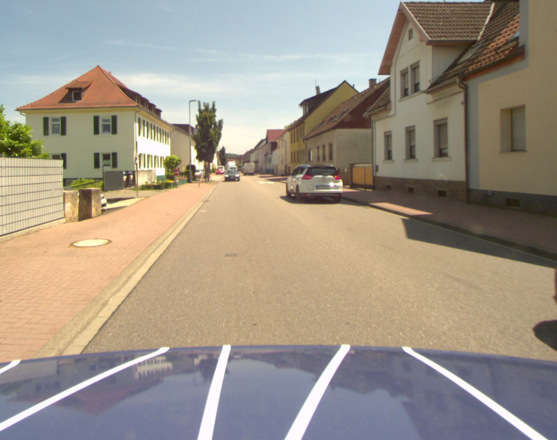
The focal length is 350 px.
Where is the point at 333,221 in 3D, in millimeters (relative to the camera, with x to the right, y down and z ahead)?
(1506, -3, 10822)

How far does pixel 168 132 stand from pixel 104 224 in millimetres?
40732

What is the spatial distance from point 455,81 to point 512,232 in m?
7.00

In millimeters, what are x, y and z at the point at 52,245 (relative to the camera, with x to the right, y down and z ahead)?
(-4866, 560, 7028)

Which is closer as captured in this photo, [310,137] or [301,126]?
[310,137]

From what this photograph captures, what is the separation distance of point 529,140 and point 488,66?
2.90 meters

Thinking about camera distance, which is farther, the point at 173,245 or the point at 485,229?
the point at 485,229

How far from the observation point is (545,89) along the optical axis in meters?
10.0

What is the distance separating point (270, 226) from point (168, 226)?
2844mm

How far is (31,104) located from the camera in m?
30.3

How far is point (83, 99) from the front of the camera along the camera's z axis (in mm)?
31358

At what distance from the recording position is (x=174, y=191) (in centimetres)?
2308

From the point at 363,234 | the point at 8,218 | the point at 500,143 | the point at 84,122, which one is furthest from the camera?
the point at 84,122

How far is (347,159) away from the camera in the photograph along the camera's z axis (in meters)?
29.0

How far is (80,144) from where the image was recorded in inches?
1231

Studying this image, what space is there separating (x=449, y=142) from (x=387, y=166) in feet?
18.4

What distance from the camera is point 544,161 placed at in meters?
10.4

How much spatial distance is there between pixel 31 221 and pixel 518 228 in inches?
456

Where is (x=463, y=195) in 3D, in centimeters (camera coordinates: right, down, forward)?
(658, -99, 1399)

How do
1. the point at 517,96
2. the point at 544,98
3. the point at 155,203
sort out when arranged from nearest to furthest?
the point at 544,98 < the point at 517,96 < the point at 155,203

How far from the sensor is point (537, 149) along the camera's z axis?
10.5 meters

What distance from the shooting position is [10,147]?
13.9 meters
